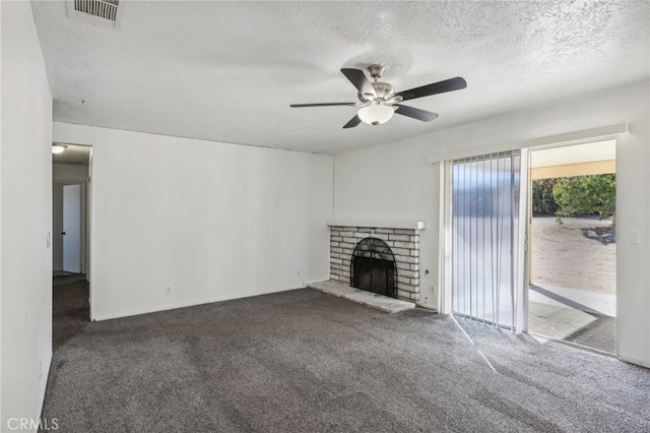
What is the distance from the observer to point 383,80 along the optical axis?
2818 millimetres

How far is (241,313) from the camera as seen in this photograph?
4.46 meters

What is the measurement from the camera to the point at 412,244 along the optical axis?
4840 mm

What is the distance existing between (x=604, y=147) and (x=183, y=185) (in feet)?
19.7

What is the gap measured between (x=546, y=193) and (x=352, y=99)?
4.92m

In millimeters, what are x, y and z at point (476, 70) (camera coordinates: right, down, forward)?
(1172, -1125, 2643)

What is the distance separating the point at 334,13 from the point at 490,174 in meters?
2.87

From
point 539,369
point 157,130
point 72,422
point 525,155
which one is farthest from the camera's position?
point 157,130

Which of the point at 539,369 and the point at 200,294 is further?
the point at 200,294

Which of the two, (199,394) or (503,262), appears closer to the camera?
(199,394)

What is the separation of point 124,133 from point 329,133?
265 cm

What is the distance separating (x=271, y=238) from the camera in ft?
18.6

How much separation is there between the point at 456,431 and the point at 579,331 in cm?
268

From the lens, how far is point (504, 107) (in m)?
3.54

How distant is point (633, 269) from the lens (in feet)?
9.70

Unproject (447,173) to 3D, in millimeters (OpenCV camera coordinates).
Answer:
(1603, -565, 4484)

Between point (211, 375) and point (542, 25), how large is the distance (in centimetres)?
335

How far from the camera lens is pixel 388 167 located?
532cm

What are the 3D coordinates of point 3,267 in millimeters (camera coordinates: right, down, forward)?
(-1168, 186, 1244)

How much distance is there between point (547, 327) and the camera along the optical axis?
3.95 meters

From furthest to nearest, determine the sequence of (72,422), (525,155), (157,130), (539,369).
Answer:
(157,130), (525,155), (539,369), (72,422)

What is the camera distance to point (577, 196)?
587 centimetres

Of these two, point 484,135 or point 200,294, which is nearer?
point 484,135
